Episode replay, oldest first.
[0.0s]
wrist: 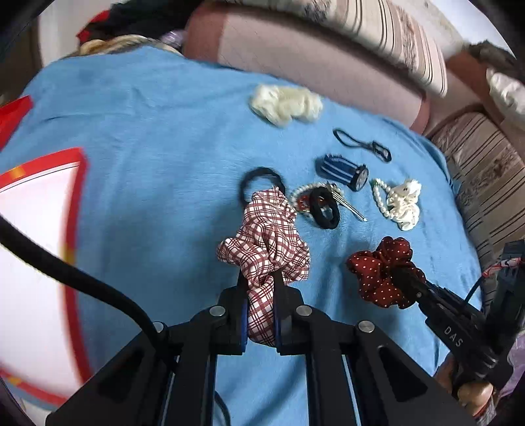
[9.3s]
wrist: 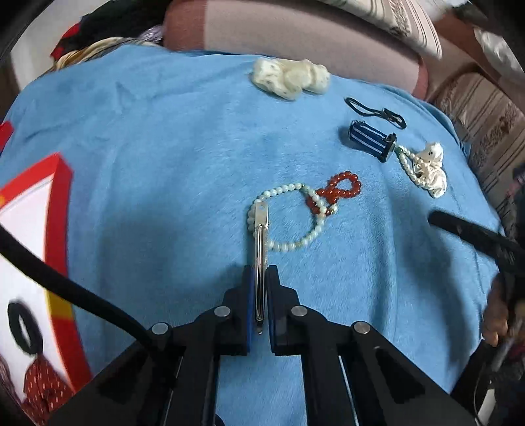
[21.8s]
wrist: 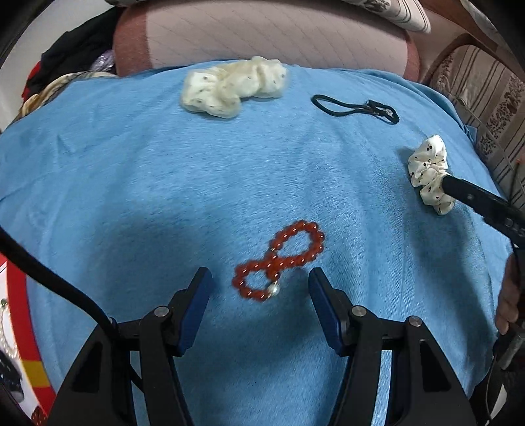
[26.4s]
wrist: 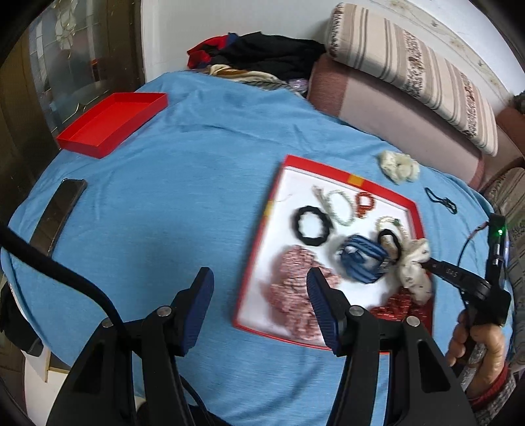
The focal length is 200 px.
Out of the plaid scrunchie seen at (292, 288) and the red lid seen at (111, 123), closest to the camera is the plaid scrunchie.
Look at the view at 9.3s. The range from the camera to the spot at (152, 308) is 105 mm.
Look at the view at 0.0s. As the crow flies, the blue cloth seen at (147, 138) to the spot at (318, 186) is 229 mm.
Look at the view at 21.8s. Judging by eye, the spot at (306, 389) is 90 mm from the camera.
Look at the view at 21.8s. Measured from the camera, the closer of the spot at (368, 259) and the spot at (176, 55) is the spot at (368, 259).
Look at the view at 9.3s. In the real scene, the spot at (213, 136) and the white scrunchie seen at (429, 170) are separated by 300 mm, point to point.
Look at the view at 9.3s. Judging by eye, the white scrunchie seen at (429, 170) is 216 mm from the camera.
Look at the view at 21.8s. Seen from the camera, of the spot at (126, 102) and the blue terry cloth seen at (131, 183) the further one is the spot at (126, 102).
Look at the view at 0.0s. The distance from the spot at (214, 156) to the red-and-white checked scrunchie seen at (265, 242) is 148 mm.
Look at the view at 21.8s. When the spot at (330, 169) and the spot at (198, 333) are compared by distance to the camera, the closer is the spot at (198, 333).
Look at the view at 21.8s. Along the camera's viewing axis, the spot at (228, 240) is 131 mm out.
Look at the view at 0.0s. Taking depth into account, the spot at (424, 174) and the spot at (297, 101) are 379 mm apart.
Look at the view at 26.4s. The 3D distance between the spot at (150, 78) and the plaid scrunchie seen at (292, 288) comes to 1180 mm.
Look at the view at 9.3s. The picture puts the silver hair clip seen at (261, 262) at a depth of 128 mm.
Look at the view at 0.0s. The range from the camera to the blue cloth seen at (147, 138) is 212 mm.
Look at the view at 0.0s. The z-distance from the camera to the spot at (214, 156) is 224 mm.
